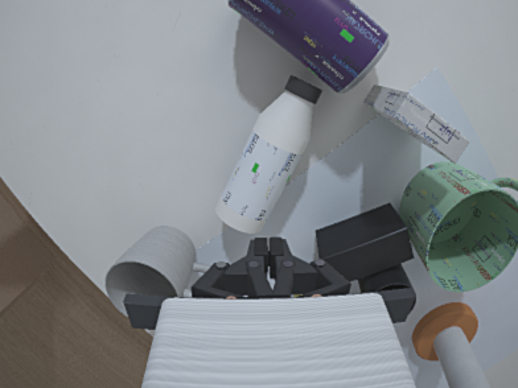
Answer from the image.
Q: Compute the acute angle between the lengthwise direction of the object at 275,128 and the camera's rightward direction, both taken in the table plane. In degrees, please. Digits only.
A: 64
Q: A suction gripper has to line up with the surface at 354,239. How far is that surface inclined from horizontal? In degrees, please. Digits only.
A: 89
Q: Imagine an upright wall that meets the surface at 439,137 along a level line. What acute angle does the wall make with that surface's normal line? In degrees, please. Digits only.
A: 1
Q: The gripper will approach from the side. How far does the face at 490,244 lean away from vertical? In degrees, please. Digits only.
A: 1
